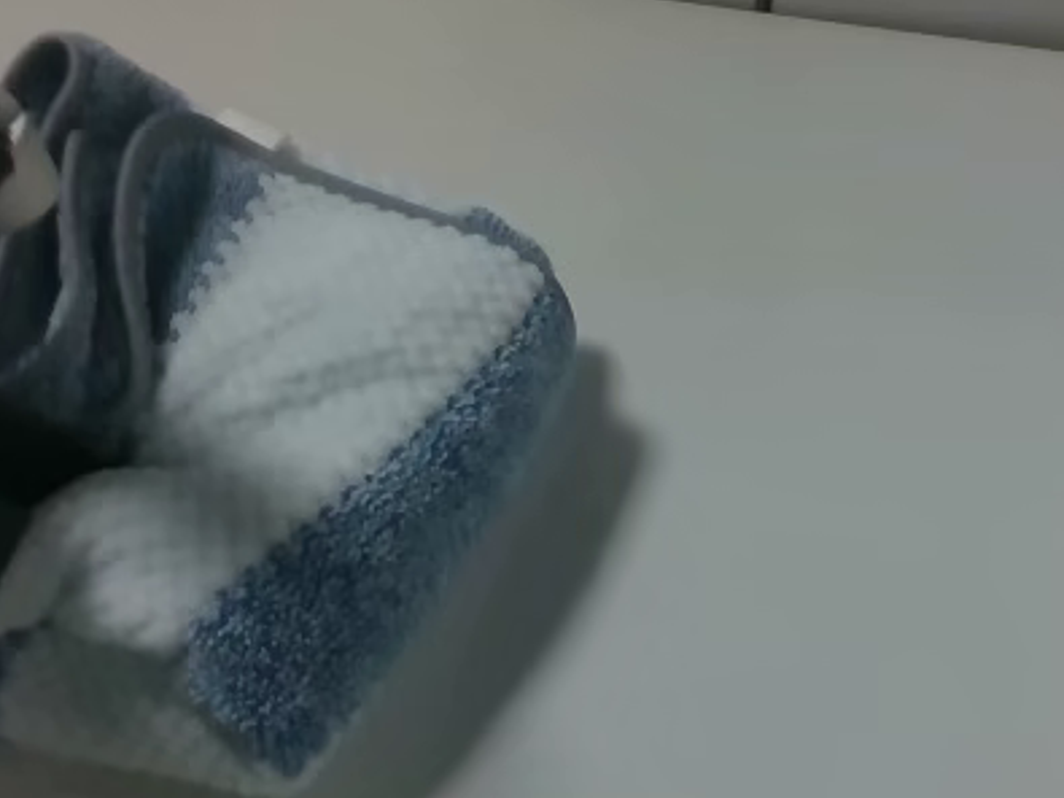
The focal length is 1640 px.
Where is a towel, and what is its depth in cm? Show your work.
Location: (319, 362)
Edge pixels: (115, 763), (308, 162)
Apparent size = √((308 - 115)² + (763 - 162)²) = 631 px
Physical size ≈ 18.1 cm
Depth = focal length × physical size / apparent size = 1640 × 18.1 / 631 = 47.0 cm
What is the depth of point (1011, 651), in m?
0.460
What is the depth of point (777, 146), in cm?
60.9
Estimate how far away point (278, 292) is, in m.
0.446
